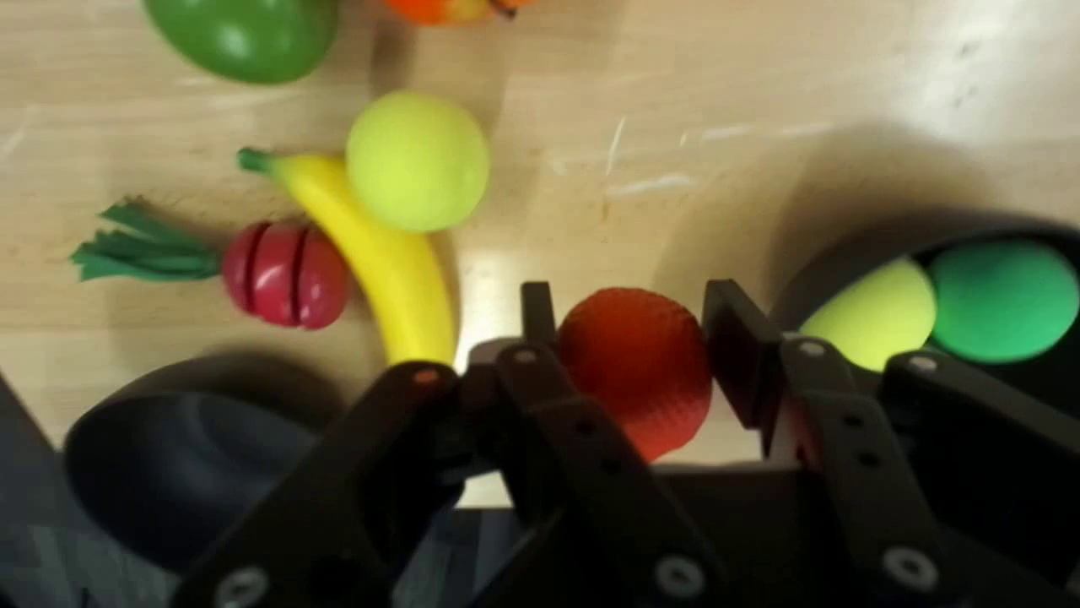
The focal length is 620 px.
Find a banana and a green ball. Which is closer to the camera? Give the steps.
Banana: at (388, 254), depth ≈ 28.9 cm
Green ball: at (418, 157), depth ≈ 24.8 cm
Compare the depths: 24.8 < 28.9
Answer: green ball
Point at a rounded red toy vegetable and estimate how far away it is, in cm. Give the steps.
Pixel: (283, 264)
Edges: (279, 324), (290, 225)
Apparent size = √((290 − 279)² + (324 − 225)²) = 100 px
Actual size ≈ 4.7 cm
Depth = focal length × actual size / apparent size = 620 × 4.7 / 100 = 29.1 cm
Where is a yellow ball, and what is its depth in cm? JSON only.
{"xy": [875, 319], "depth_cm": 26.5}
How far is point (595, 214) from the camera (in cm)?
30.6
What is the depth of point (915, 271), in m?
0.268
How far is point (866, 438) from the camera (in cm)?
9.1
